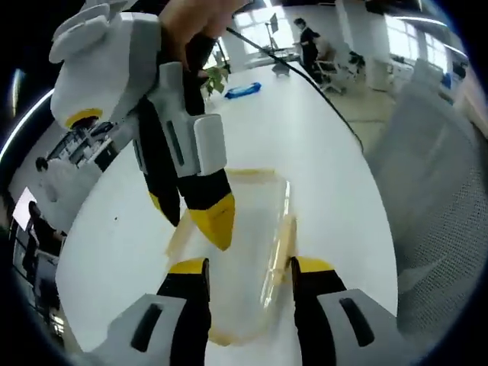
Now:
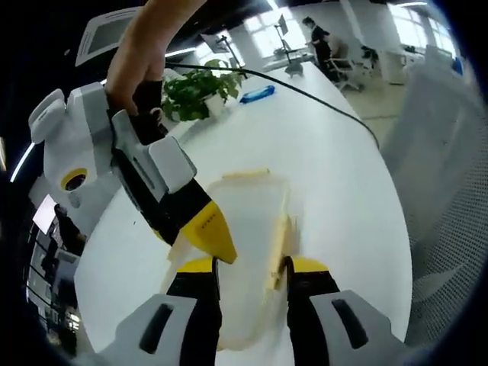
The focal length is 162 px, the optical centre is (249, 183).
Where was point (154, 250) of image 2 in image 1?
[139, 248]
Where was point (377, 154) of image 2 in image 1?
[362, 158]
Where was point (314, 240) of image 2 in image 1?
[306, 236]
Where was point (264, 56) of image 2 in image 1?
[250, 52]
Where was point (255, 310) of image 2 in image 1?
[255, 306]
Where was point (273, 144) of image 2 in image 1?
[261, 142]
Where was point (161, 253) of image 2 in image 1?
[147, 251]
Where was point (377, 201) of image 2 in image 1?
[362, 202]
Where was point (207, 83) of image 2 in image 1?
hidden
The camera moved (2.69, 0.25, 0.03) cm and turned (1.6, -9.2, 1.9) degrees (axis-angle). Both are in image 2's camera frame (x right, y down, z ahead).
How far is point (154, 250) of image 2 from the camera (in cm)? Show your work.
Same point in image 1: (139, 248)
Lens distortion: too large to triangulate
Depth ≈ 26.6 cm
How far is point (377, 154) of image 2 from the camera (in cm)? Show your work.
Same point in image 1: (362, 158)
Lens distortion: too large to triangulate
Depth ≈ 20.7 cm
